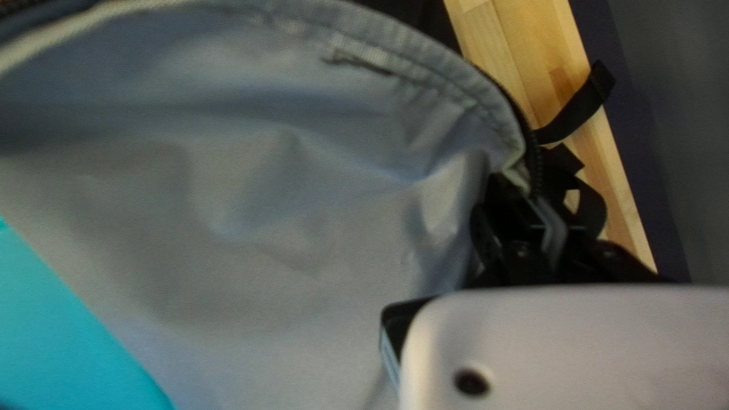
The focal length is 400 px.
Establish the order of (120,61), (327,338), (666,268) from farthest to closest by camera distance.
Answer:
(666,268)
(327,338)
(120,61)

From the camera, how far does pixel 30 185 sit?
0.157 meters

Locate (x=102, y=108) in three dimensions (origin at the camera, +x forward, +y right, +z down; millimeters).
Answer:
(157, -100, -36)

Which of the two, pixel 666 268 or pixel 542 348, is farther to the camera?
pixel 666 268

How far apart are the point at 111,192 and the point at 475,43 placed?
0.991 feet

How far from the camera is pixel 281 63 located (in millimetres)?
153

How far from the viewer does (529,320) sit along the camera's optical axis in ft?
0.268

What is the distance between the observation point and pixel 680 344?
0.072 metres

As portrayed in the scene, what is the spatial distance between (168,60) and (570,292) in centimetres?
15.3

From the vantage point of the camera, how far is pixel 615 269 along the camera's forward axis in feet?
0.360

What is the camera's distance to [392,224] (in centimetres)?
17.6

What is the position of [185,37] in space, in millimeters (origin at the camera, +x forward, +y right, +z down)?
(145, -62, -59)

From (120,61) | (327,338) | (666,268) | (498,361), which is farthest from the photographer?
(666,268)

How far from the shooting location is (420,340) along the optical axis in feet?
0.271

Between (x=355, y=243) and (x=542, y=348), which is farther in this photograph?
(x=355, y=243)

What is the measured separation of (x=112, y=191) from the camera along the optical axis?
0.553ft

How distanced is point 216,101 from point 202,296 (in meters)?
0.088

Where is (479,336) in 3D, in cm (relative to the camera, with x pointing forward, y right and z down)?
(7.9, 2.4, 2.7)

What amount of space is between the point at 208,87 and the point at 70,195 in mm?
72

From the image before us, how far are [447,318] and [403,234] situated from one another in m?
0.091

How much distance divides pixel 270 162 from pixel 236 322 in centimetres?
7.5

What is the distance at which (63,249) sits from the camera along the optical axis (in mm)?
165
